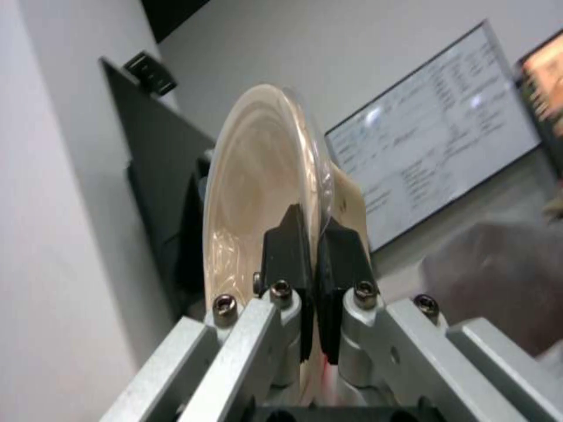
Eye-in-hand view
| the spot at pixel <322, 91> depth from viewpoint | 2.54 m |
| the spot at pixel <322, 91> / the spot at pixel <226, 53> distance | 0.96 m |
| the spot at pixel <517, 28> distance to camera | 2.29 m |
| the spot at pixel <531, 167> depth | 2.32 m |
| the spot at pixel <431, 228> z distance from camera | 2.44 m |
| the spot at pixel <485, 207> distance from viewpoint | 2.37 m |
